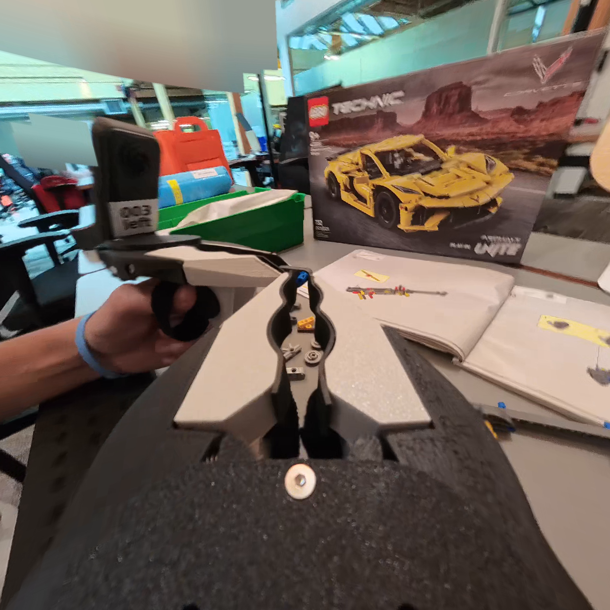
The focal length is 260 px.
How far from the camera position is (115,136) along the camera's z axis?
0.174m

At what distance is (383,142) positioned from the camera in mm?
423

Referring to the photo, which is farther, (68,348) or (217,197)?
(217,197)

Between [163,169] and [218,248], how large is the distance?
50.96 inches

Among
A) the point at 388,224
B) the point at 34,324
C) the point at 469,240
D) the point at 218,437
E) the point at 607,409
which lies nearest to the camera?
the point at 218,437

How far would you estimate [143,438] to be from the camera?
0.061 meters

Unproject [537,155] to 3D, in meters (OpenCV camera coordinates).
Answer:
(0.304, -0.195, 0.335)

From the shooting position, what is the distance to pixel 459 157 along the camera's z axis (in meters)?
0.379

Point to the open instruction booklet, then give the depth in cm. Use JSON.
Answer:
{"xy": [429, 297], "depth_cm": 34.3}

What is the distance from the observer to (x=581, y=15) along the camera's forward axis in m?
0.892

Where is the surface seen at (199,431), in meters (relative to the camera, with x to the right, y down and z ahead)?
(-0.026, 0.031, 0.063)

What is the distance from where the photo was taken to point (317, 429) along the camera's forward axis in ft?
0.701

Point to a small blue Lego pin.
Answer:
(301, 278)

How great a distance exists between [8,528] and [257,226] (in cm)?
45.3

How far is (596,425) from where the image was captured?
0.192m

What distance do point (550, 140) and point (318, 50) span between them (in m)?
6.315

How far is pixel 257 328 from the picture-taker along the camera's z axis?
0.094 metres

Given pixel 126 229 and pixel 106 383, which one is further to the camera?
pixel 106 383

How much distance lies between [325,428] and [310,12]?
616.1cm
